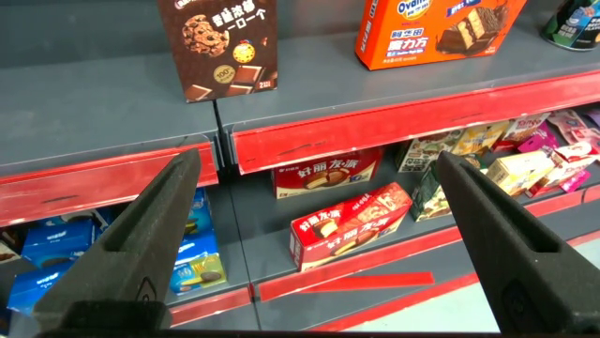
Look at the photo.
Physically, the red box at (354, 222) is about 25.6 cm in length.
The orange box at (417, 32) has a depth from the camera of 30.2 cm.
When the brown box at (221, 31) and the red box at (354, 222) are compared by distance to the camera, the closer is the brown box.
